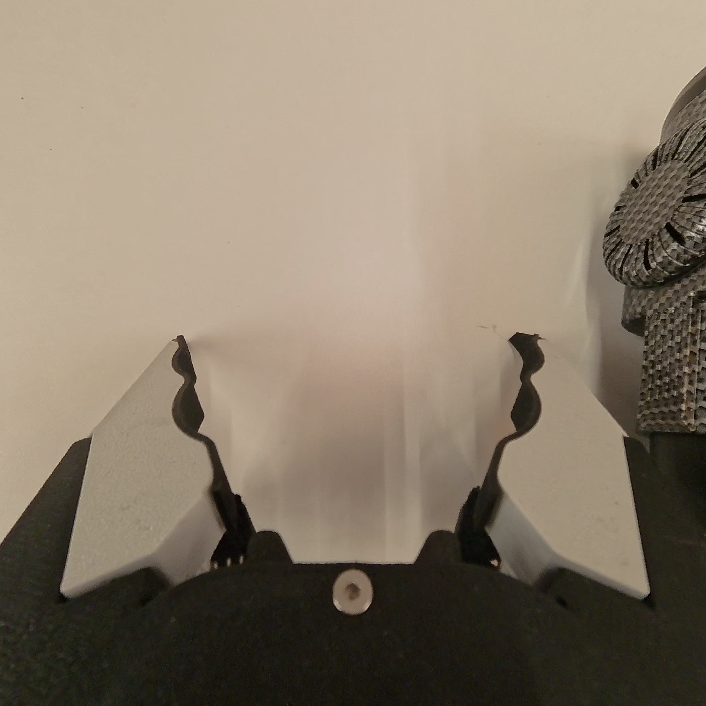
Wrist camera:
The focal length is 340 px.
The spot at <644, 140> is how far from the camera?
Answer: Close to 159 mm.
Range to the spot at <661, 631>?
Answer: Its depth is about 48 mm.
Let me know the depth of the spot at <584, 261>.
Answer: Close to 149 mm.
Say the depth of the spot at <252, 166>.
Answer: I'd estimate 162 mm.
